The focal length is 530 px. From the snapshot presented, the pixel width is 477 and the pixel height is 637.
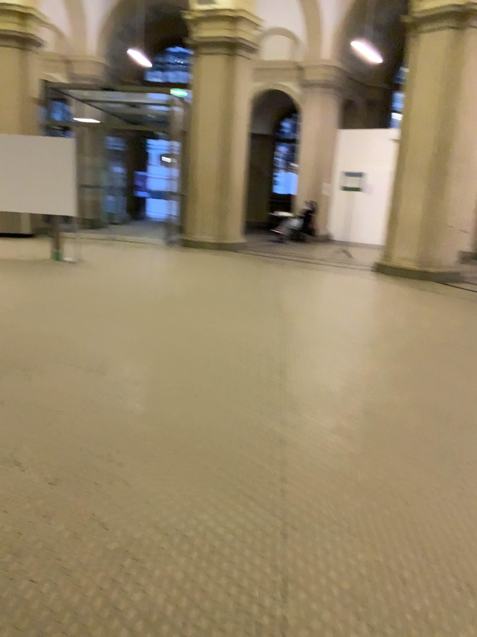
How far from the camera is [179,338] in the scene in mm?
4723

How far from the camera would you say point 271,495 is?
2.39 m

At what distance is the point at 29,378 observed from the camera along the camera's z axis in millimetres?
3588

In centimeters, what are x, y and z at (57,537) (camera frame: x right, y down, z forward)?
(-69, 86, 202)

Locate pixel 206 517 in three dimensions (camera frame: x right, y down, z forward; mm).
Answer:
(-130, 854, 2195)

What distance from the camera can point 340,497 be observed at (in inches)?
94.6

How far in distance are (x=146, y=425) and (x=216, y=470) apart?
618 mm

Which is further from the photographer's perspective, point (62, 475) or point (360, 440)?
point (360, 440)

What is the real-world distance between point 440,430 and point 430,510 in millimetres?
902

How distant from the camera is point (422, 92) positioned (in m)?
3.17

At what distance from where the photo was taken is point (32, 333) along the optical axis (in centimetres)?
453

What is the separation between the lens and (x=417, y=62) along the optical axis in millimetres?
3100

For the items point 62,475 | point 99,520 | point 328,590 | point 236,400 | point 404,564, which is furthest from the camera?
point 236,400

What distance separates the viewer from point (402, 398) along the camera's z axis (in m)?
3.64

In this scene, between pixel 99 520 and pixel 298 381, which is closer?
pixel 99 520

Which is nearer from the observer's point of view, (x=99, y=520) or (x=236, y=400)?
(x=99, y=520)

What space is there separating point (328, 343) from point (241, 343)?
2.62 ft

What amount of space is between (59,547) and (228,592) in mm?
657

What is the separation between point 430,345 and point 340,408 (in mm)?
1899

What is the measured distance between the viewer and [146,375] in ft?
12.5

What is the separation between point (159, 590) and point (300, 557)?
0.55 m

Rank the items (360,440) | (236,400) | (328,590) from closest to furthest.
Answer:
1. (328,590)
2. (360,440)
3. (236,400)

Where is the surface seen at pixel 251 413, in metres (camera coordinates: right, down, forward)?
(0.08, 0.63, 3.27)
